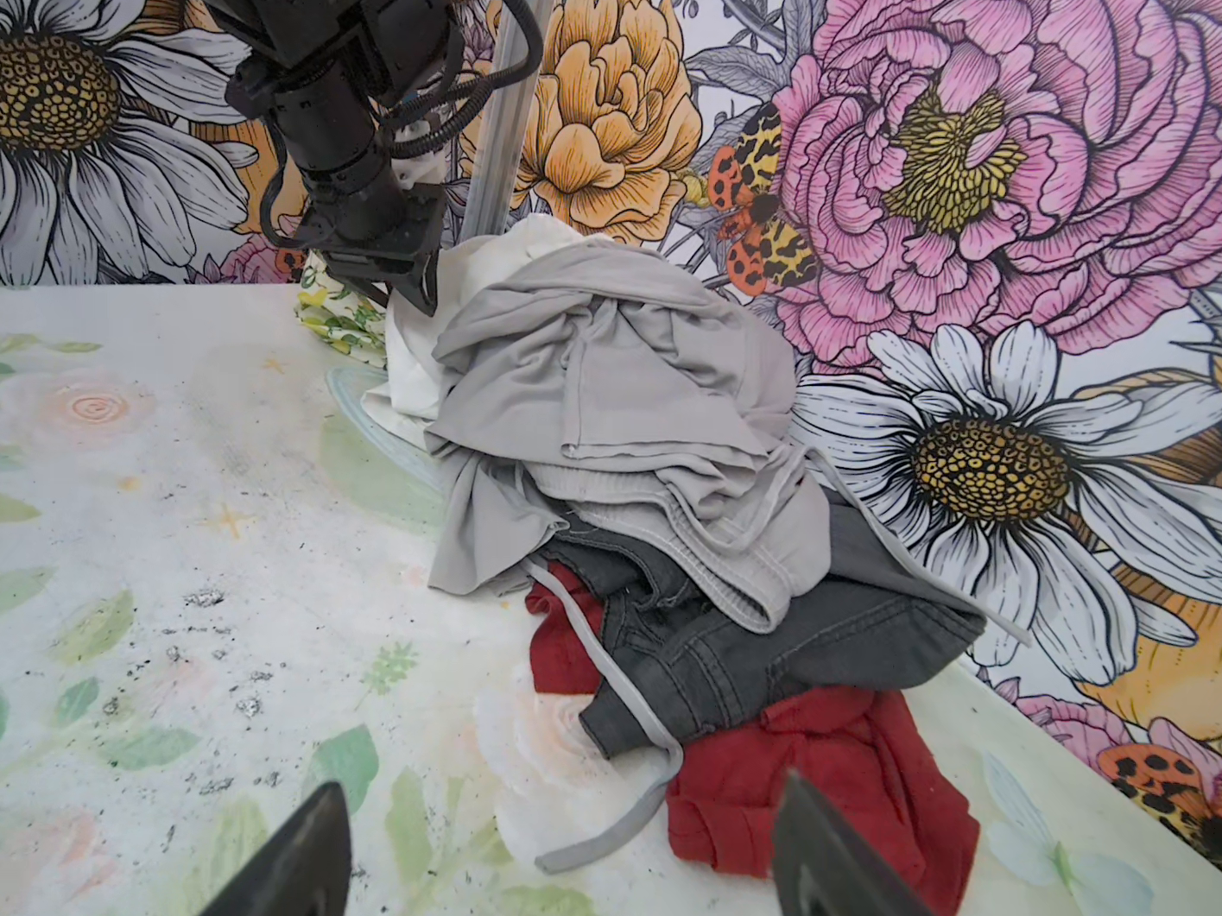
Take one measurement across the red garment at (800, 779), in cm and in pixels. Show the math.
True span ≈ 15.3 cm
Edges: (686, 754), (973, 818)
Span in pixels = √((973 - 686)² + (818 - 754)²) = 294 px
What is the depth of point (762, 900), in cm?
28.3
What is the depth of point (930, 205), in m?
0.46
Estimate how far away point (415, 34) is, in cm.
34.7
